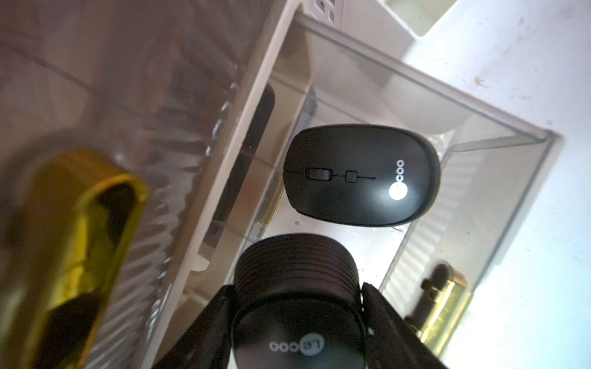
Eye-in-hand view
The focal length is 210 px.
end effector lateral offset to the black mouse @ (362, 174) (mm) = 39 right
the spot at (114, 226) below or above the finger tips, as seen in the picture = above
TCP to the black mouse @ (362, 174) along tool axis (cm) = 4.9
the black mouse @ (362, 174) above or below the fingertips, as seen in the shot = above
